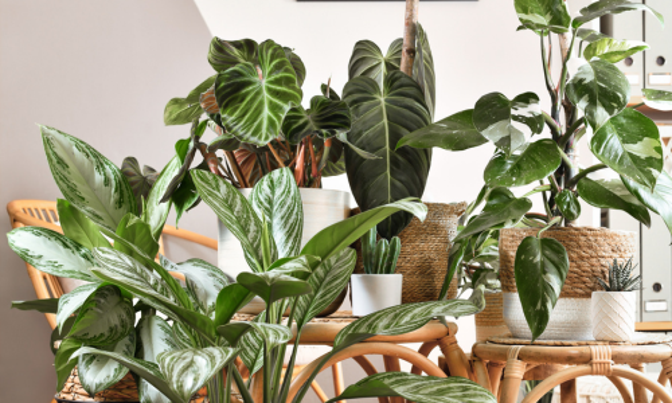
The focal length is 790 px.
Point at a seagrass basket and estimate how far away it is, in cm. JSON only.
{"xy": [425, 253], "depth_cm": 126.1}
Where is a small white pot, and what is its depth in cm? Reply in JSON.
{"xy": [375, 292], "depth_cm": 118.3}
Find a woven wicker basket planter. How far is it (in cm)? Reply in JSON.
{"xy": [575, 284], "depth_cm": 118.5}
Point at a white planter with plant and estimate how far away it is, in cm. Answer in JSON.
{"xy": [616, 304], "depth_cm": 115.3}
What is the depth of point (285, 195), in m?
1.092
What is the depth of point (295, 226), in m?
1.081
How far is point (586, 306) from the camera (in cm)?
118.5
